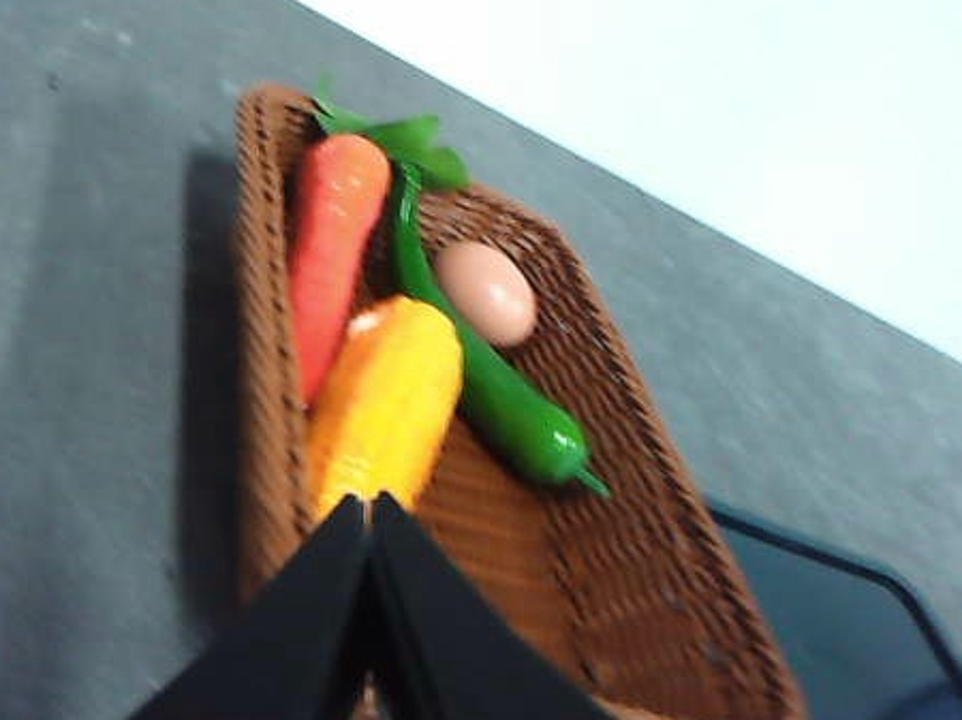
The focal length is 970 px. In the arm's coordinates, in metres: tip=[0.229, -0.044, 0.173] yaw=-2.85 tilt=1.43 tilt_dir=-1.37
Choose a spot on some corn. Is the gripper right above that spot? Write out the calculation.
Corn: at (385, 402)
Spot straight below the gripper: below the image
Gap right in the image: about 0.059 m
Gap up in the image: about 0.165 m
Image right, in the arm's axes = (cos(yaw), sin(yaw)) = (cos(-2.85), sin(-2.85)) = (-0.958, -0.287)
Image up, in the arm's axes = (-sin(yaw), cos(yaw)) = (0.287, -0.958)
Move = gap right * image right + gap up * image up = 0.059 * (-0.958, -0.287) + 0.165 * (0.287, -0.958) = (-0.009, -0.175) m
Target = tip + move = (0.229, -0.044) + (-0.009, -0.175) = (0.220, -0.219) m
Length of the move = sqrt((-0.009)^2 + (-0.175)^2) = 0.175 m
Lined up (within 0.02 m)? 0.175 >= 0.02, so no
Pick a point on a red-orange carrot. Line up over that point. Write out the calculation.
Red-orange carrot: at (332, 255)
Spot straight below the gripper: below the image
Gap right in the image: about 0.037 m
Gap up in the image: about 0.248 m
Image right, in the arm's axes = (cos(yaw), sin(yaw)) = (cos(-2.85), sin(-2.85)) = (-0.958, -0.287)
Image up, in the arm's axes = (-sin(yaw), cos(yaw)) = (0.287, -0.958)
Move = gap right * image right + gap up * image up = 0.037 * (-0.958, -0.287) + 0.248 * (0.287, -0.958) = (0.036, -0.248) m
Target = tip + move = (0.229, -0.044) + (0.036, -0.248) = (0.265, -0.292) m
Length of the move = sqrt(0.036^2 + (-0.248)^2) = 0.251 m
Lined up before the move (within 0.02 m)? 0.251 >= 0.02, so no
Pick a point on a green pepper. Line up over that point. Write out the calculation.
Green pepper: at (494, 389)
Spot straight below the gripper: below the image
Gap right in the image: about 0.125 m
Gap up in the image: about 0.239 m
Image right, in the arm's axes = (cos(yaw), sin(yaw)) = (cos(-2.85), sin(-2.85)) = (-0.958, -0.287)
Image up, in the arm's axes = (-sin(yaw), cos(yaw)) = (0.287, -0.958)
Move = gap right * image right + gap up * image up = 0.125 * (-0.958, -0.287) + 0.239 * (0.287, -0.958) = (-0.051, -0.265) m
Target = tip + move = (0.229, -0.044) + (-0.051, -0.265) = (0.178, -0.309) m
Length of the move = sqrt((-0.051)^2 + (-0.265)^2) = 0.270 m
Lined up before the move (within 0.02 m)? 0.270 >= 0.02, so no
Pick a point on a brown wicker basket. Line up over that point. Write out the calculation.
Brown wicker basket: at (642, 629)
Spot straight below the gripper: below the image
Gap right in the image: about 0.186 m
Gap up in the image: about 0.151 m
Image right, in the arm's axes = (cos(yaw), sin(yaw)) = (cos(-2.85), sin(-2.85)) = (-0.958, -0.287)
Image up, in the arm's axes = (-sin(yaw), cos(yaw)) = (0.287, -0.958)
Move = gap right * image right + gap up * image up = 0.186 * (-0.958, -0.287) + 0.151 * (0.287, -0.958) = (-0.135, -0.198) m
Target = tip + move = (0.229, -0.044) + (-0.135, -0.198) = (0.094, -0.242) m
Length of the move = sqrt((-0.135)^2 + (-0.198)^2) = 0.240 m
Lined up before the move (within 0.02 m)? 0.240 >= 0.02, so no
